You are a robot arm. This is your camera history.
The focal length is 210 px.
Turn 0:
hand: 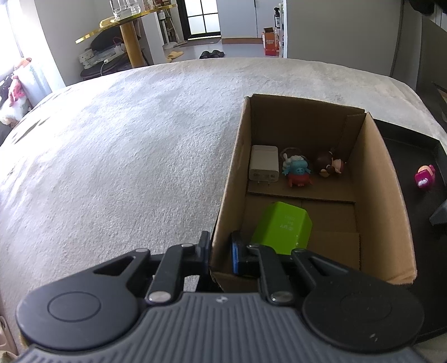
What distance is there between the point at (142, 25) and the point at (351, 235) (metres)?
Roughly 1.687 m in a straight line.
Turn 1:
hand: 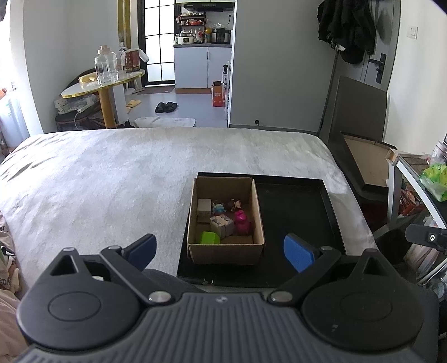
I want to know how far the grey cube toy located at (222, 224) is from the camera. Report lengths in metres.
The camera is 0.437 m from the grey cube toy located at (222, 224).
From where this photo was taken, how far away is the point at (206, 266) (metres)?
About 0.404 m from the camera.
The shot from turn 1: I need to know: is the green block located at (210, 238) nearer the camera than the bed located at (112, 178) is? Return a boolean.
true
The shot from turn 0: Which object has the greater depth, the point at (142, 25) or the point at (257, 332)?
the point at (142, 25)
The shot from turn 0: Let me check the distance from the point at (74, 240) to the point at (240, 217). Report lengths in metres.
Roughly 0.232 m in a straight line.
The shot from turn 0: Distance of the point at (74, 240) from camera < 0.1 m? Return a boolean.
false
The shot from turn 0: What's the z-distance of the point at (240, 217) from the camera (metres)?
About 0.181 m from the camera.
